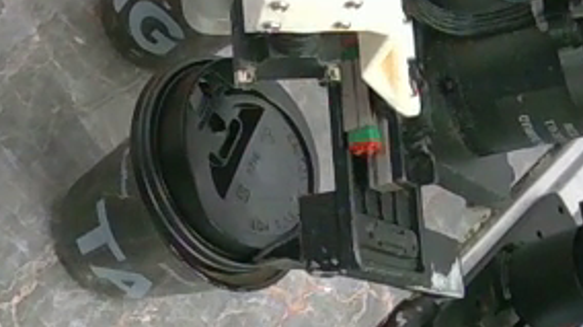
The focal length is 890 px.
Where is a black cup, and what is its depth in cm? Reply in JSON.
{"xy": [175, 219], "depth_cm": 33.2}
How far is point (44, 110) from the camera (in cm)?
43.8
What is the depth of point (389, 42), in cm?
19.1
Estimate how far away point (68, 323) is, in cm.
41.6
